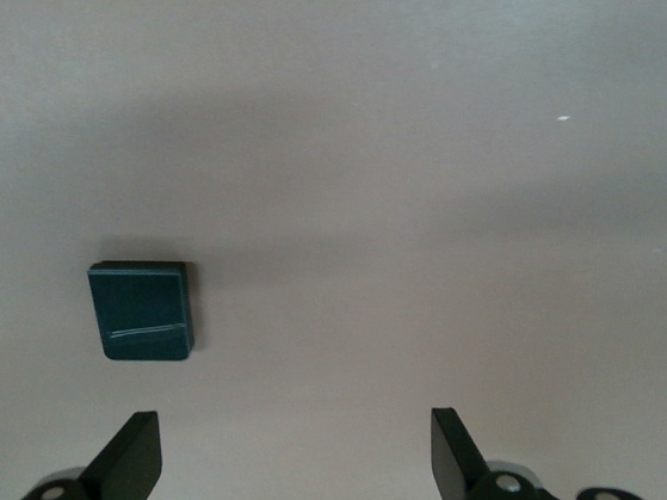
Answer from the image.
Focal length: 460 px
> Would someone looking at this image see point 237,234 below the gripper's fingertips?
no
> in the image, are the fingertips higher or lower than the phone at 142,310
lower
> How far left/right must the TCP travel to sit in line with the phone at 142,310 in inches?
5.1 in to the left
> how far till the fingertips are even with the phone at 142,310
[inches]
7.7 in
